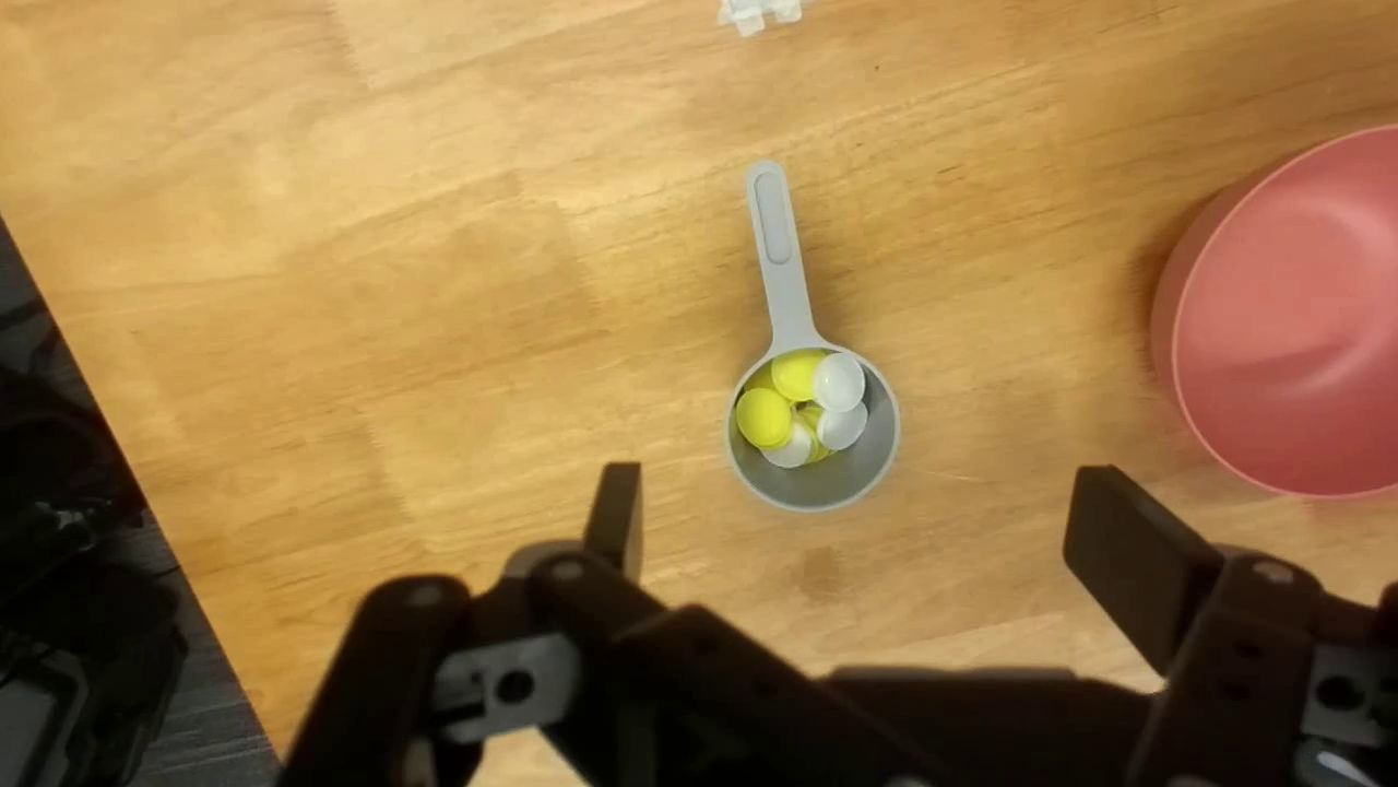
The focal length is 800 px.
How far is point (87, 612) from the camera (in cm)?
121.3
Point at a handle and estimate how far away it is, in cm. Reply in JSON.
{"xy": [769, 195], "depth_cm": 36.5}
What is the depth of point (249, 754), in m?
1.505
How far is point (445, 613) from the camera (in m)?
0.104
